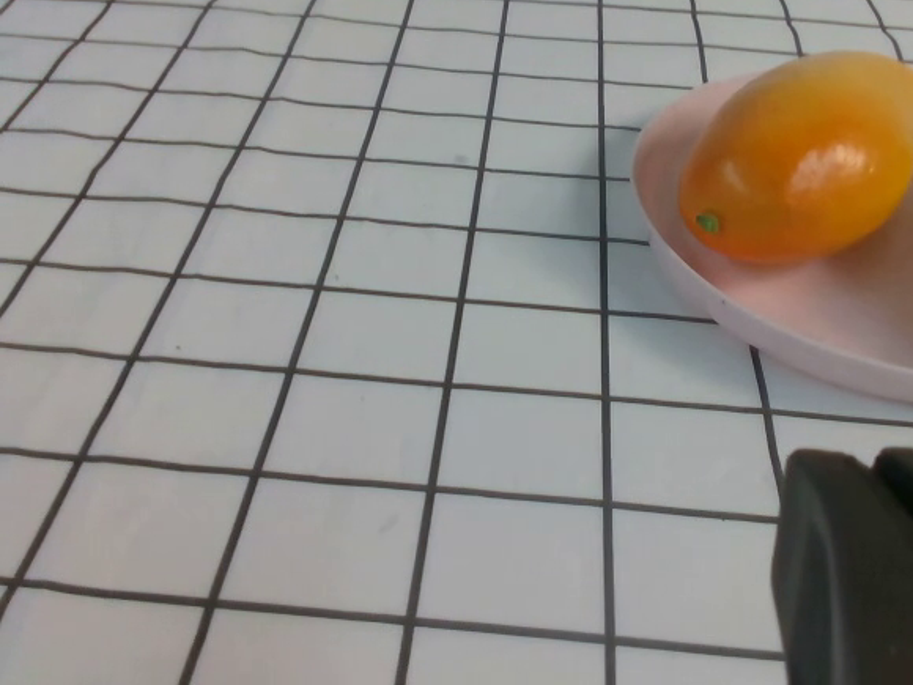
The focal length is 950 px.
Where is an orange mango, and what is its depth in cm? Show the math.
Pixel: (811, 158)
Edges: (719, 113), (898, 202)
Apparent size = sqrt((898 - 719)^2 + (202 - 113)^2) = 200 px
True size ≈ 6.5 cm
Distance from the camera = focal length * true size / apparent size = 950 * 6.5 / 200 = 30.9 cm
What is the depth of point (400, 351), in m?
0.302
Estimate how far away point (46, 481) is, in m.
0.263
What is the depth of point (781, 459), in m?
0.273
